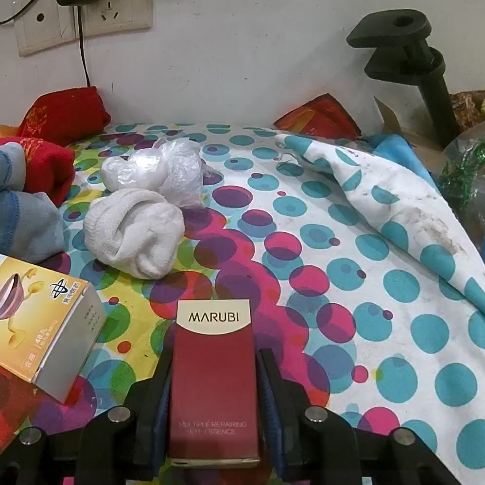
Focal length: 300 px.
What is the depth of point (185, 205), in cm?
19.0
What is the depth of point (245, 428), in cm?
8.0
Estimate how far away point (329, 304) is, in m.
0.151
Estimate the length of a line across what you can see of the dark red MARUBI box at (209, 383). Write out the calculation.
Real size ~ 2.6 cm
Endpoints: (171, 383), (255, 383)
Size in pixels = 255 - 171 = 84 px
